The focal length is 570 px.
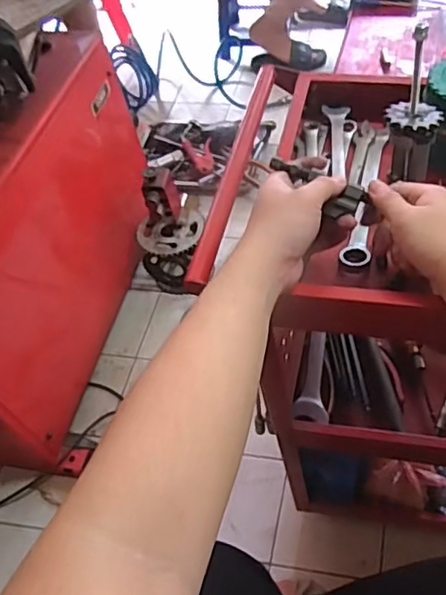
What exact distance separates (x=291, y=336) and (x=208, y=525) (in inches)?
20.16

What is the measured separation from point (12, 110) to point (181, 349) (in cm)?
88.4

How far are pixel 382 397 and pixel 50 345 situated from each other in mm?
987

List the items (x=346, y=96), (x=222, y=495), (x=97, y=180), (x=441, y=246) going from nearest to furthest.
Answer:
(x=222, y=495) → (x=441, y=246) → (x=346, y=96) → (x=97, y=180)

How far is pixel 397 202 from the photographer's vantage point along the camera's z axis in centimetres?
48.6

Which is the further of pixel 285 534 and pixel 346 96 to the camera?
pixel 285 534

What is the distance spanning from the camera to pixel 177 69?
2290 mm

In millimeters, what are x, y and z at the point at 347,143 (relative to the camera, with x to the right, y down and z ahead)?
(159, -193, 712)

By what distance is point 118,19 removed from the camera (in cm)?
239.4

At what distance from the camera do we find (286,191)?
1.628 feet

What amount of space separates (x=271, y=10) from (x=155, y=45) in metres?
0.784

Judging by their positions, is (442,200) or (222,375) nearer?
(222,375)

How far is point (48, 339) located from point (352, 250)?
1.111 meters

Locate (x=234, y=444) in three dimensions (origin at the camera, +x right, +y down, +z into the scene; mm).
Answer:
(9, 95, 365)

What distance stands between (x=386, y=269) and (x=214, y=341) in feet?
0.866

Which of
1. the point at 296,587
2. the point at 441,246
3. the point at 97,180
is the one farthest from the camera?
the point at 97,180

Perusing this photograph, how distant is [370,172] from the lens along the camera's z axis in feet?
2.203

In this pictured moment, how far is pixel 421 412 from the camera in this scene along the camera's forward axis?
781 mm

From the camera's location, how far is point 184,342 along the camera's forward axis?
1.264 feet

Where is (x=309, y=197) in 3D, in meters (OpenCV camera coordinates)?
(0.078, -0.087, 0.499)

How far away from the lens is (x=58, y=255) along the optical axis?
5.051ft

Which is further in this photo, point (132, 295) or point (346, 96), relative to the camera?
point (132, 295)

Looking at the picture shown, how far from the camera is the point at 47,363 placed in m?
1.500
